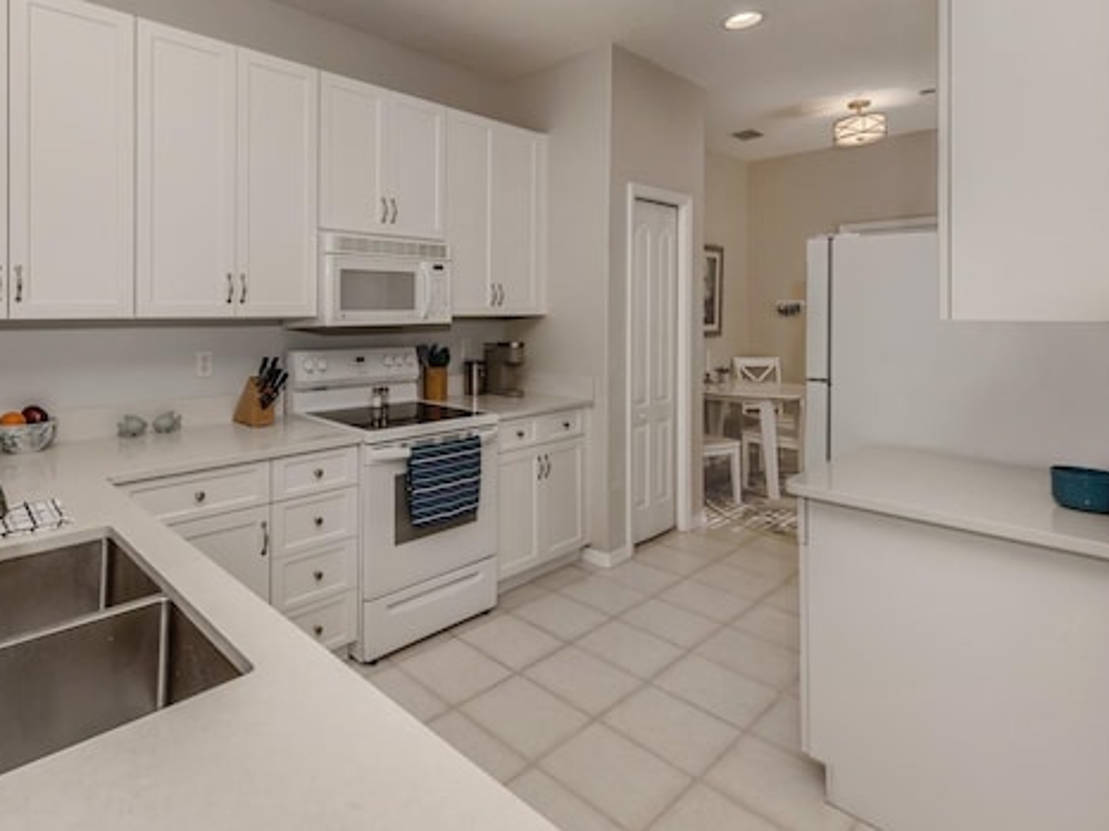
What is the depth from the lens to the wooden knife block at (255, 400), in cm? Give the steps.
Opposite edges: (254, 376), (254, 428)
Real span across the view ≈ 22.2 cm
Span in pixels = 428 - 376 = 52 px
Focal length ≈ 670 px
Depth = focal length · real span / span in pixels = 670 · 22.2 / 52 = 286.0 cm
